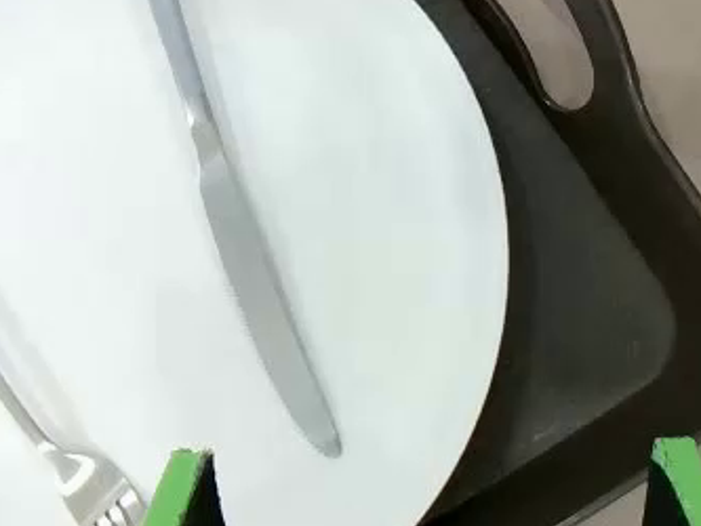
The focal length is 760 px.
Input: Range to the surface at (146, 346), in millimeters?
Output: Roughly 246 mm.
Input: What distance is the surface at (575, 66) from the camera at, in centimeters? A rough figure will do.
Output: Roughly 24 cm.
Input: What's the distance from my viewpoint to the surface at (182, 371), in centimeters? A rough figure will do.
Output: Roughly 24 cm.
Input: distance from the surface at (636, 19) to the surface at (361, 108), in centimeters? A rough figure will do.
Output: Roughly 10 cm.
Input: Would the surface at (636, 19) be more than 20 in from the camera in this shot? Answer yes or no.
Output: No.
